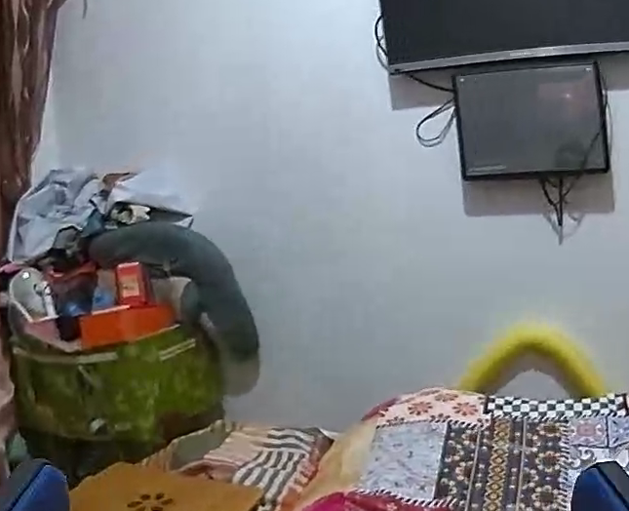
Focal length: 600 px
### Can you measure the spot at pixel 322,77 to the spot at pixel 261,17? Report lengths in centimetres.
Close to 30.4 cm.

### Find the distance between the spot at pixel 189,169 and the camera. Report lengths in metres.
Maybe 2.017 m.

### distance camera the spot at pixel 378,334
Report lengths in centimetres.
Its depth is about 180.8 cm.

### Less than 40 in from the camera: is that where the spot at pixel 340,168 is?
no

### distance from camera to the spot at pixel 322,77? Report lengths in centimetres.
The camera is 178.5 cm from the spot at pixel 322,77.

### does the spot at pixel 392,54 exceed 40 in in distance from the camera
yes

